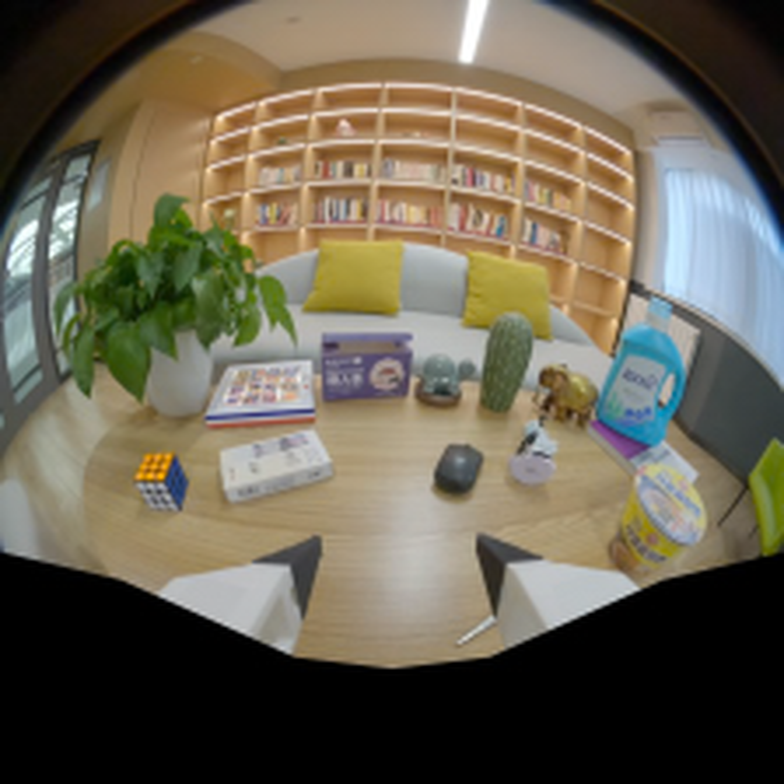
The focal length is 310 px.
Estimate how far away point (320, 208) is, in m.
2.223
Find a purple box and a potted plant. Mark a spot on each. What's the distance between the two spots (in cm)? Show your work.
Purple box: pixel (365, 369), depth ≈ 53.6 cm
Potted plant: pixel (166, 306), depth ≈ 31.9 cm
Gap in the image plane ≈ 27.3 cm
Depth gap = 53.6 - 31.9 = 21.7 cm
Distance = √(gap in the image plane² + depth gap²) = √(27.3² + 21.7²) = 34.9 cm
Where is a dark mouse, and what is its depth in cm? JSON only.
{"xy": [460, 467], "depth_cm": 37.6}
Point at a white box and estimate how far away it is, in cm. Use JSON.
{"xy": [274, 463], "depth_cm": 36.1}
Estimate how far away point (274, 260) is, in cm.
255.7
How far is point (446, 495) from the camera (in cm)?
37.3
